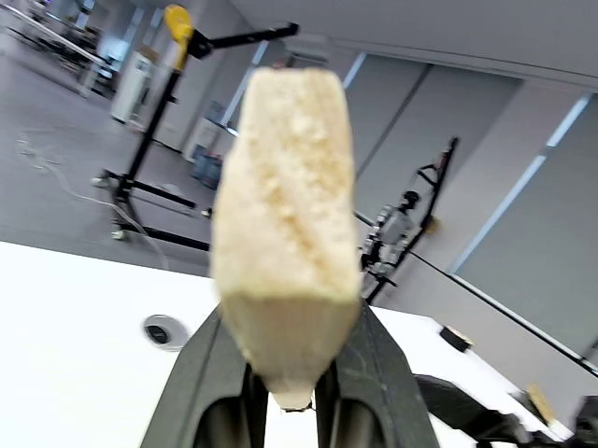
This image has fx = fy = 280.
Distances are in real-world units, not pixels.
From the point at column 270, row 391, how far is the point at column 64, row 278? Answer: 0.351 metres
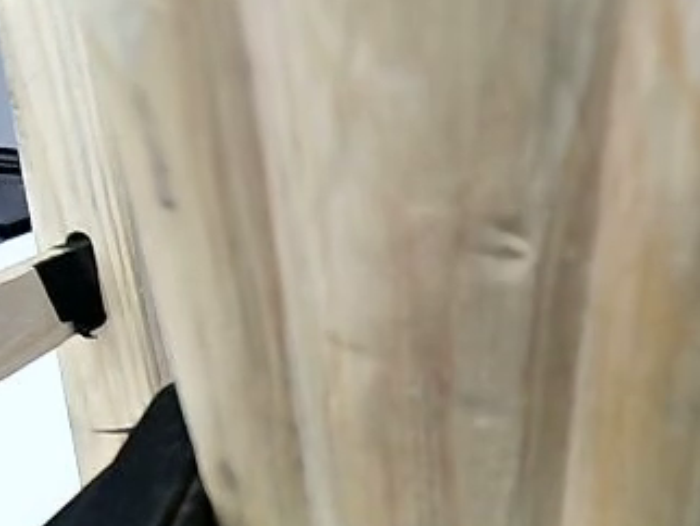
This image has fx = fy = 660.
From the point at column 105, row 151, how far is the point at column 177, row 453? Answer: 0.176 metres
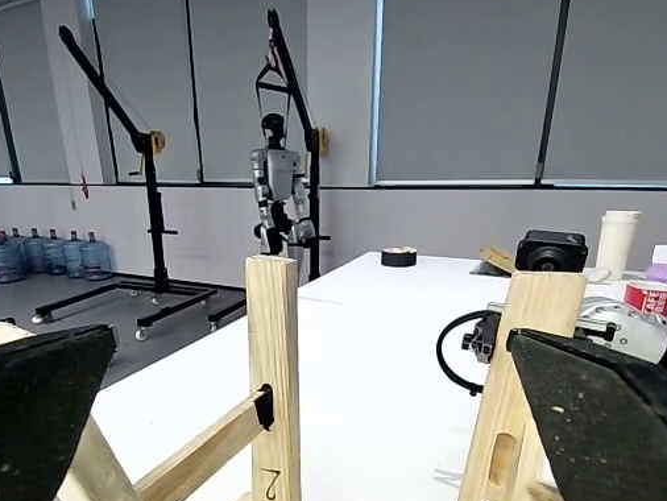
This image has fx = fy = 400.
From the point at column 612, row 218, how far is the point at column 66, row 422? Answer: 1.287 metres
